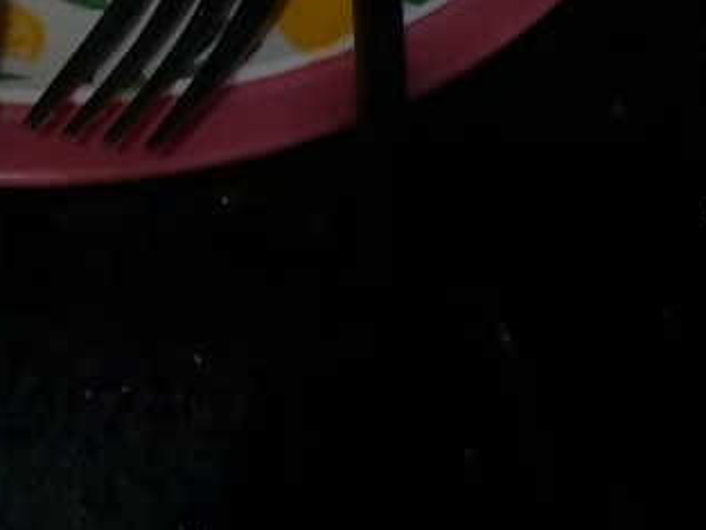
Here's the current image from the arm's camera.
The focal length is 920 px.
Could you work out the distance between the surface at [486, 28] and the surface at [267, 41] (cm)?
3.2
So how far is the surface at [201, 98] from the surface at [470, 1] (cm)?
4.4
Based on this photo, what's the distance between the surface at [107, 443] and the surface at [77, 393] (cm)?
0.7
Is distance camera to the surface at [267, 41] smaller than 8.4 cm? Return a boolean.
false
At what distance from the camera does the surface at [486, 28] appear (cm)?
13.2
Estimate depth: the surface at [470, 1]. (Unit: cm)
13.5
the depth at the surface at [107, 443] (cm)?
11.7
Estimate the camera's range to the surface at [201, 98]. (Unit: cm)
11.9
